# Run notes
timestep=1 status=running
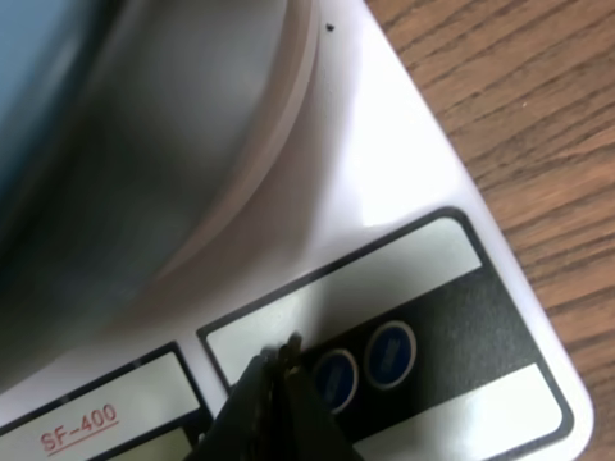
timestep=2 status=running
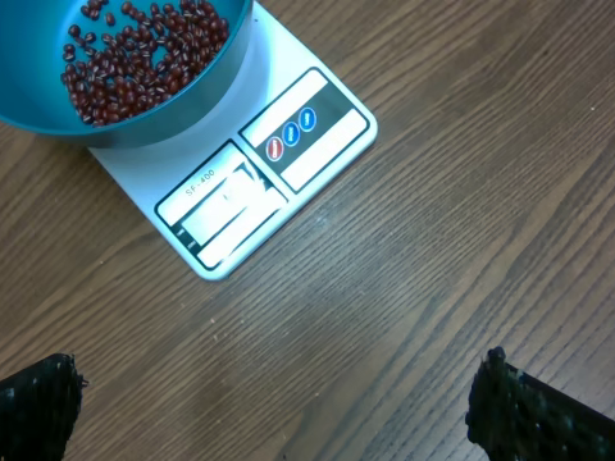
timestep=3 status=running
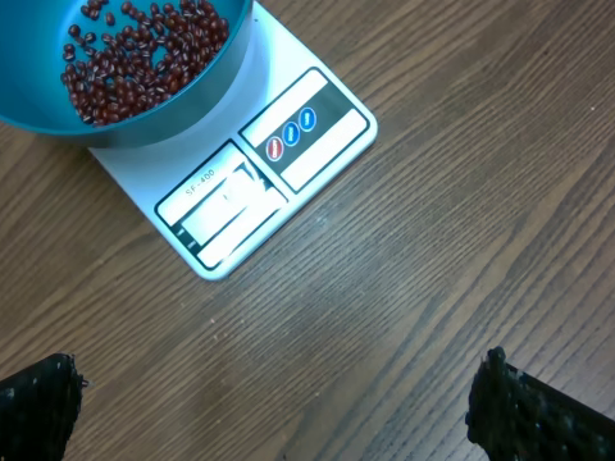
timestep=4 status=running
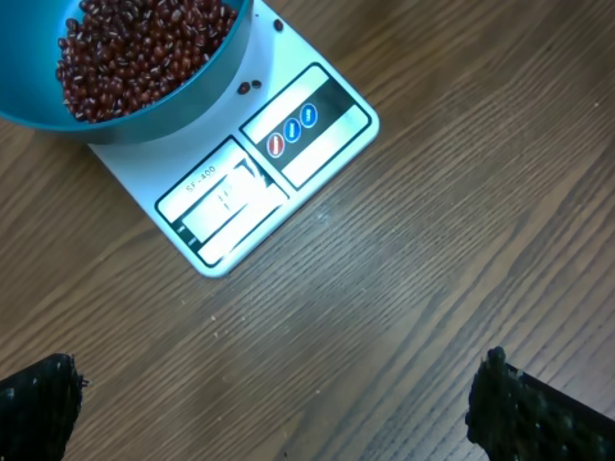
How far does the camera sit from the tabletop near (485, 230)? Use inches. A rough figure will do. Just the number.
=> 11
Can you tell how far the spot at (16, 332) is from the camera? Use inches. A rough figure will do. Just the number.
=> 11
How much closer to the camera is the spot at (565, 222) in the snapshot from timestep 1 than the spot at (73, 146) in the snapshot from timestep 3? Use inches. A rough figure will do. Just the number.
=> 7
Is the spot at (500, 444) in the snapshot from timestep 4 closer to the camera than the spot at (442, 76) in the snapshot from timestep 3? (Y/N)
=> Y
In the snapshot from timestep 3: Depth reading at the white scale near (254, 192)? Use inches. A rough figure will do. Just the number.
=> 10
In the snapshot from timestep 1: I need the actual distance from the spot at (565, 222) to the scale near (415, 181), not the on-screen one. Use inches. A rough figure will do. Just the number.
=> 2
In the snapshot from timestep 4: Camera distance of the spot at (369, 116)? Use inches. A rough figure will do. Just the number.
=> 11
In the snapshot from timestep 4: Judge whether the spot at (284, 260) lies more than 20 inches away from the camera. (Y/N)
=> N
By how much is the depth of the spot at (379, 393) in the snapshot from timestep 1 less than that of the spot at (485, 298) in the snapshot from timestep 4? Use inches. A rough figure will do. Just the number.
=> 7
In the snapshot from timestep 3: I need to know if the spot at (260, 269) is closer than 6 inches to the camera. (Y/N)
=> N
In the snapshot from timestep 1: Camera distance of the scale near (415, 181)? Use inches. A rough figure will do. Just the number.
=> 4
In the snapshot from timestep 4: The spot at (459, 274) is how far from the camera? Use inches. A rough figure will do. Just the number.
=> 11
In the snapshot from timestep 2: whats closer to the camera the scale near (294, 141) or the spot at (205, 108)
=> spot at (205, 108)
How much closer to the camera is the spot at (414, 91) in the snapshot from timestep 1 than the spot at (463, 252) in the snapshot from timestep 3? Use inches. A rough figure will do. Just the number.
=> 7
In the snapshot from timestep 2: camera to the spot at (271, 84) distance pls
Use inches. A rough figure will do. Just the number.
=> 11
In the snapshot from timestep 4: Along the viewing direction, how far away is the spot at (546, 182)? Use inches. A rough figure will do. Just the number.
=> 11
